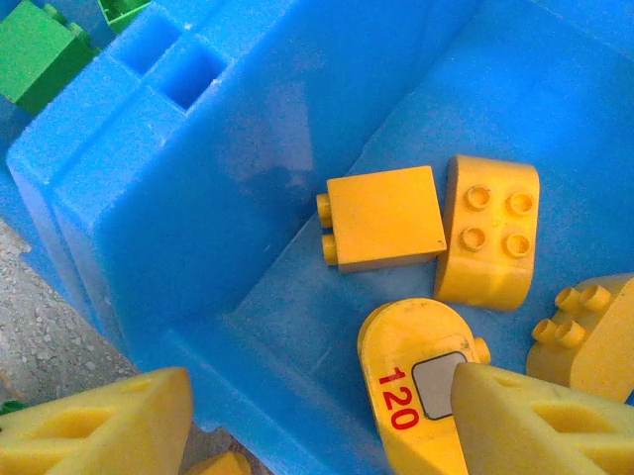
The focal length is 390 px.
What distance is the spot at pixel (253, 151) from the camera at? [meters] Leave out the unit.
0.09
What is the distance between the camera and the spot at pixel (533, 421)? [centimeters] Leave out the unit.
6
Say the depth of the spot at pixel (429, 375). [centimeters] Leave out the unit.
13
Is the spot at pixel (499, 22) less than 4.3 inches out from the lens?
No
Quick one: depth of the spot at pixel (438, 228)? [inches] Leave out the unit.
5
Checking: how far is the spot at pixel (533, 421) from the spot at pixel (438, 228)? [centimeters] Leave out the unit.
8
